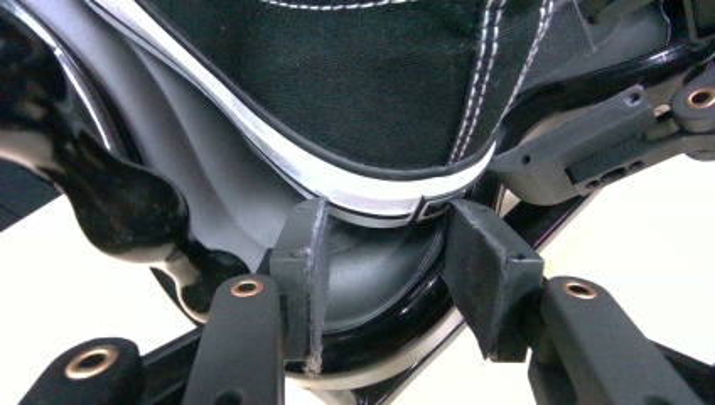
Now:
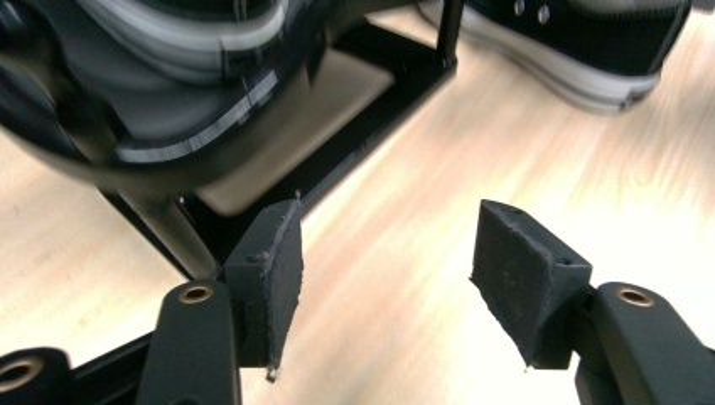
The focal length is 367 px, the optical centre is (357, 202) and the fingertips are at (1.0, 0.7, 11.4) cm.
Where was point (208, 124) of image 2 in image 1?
[390, 292]
